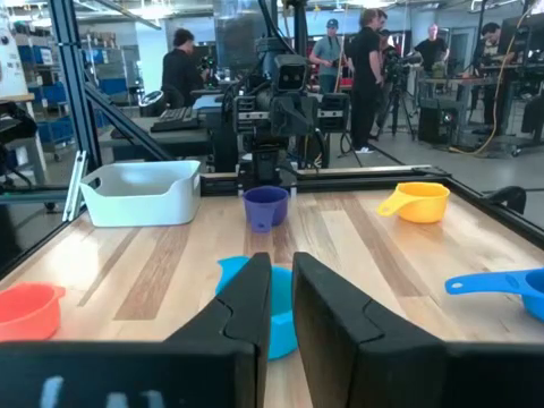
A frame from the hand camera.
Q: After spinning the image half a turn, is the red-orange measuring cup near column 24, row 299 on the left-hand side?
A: no
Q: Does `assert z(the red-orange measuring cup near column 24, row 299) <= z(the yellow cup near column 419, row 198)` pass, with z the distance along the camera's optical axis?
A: yes
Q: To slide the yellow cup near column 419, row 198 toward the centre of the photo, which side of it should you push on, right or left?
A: right
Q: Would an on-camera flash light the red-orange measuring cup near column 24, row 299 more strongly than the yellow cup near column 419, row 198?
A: yes
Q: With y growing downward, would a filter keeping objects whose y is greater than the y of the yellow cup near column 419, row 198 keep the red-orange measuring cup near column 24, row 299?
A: yes
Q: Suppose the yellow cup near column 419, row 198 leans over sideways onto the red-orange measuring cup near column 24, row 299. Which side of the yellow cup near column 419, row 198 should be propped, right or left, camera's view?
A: left
